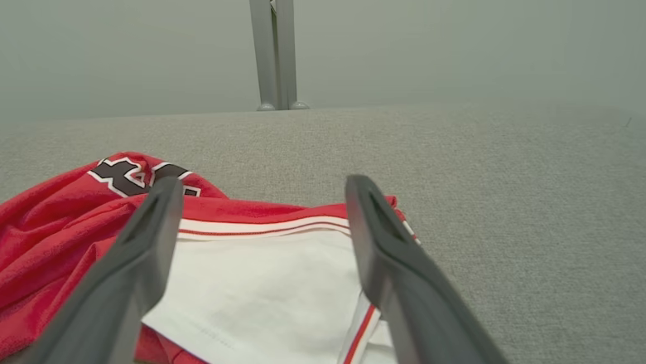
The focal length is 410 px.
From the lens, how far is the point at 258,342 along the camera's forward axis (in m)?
0.217

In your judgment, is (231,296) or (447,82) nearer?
(231,296)

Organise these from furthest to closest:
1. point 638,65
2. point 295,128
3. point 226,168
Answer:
point 638,65
point 295,128
point 226,168

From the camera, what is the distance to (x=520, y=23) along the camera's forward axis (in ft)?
2.382

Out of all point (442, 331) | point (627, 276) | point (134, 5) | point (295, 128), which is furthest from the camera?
point (134, 5)

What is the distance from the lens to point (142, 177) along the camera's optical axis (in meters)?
0.283

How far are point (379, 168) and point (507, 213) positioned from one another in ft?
0.343

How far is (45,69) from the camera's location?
2.401 ft

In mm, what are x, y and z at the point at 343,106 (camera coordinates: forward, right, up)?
(807, 39, 147)

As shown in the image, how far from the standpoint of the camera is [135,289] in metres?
0.074

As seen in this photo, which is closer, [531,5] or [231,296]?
[231,296]

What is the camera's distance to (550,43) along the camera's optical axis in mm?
747

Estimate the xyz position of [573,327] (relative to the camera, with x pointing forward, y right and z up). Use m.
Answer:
(0.264, 0.141, -0.083)

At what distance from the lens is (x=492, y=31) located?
0.731 m

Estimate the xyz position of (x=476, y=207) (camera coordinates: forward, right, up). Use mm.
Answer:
(344, 117, -19)

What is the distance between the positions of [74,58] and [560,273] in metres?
0.822

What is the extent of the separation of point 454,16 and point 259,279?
64.0cm

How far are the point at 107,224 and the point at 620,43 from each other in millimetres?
847

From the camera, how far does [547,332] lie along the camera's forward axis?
261 mm

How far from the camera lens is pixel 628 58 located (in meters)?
0.765

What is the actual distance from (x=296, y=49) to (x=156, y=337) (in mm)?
610

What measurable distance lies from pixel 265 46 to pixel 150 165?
0.506 meters

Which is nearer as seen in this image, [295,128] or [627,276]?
[627,276]
